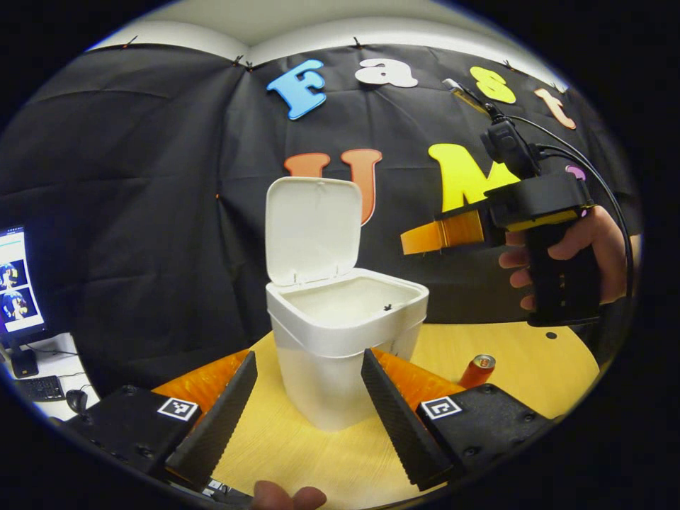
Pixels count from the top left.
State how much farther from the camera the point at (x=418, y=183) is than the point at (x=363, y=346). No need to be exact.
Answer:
The offset in depth of the point at (x=418, y=183) relative to the point at (x=363, y=346) is 38cm.
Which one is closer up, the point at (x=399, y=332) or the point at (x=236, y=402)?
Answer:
Looking at the point at (x=399, y=332) and the point at (x=236, y=402), the camera sits closer to the point at (x=236, y=402).
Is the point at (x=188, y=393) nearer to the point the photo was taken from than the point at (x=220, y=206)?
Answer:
yes
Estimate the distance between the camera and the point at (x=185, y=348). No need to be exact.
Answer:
The point at (x=185, y=348) sits 62cm from the camera.
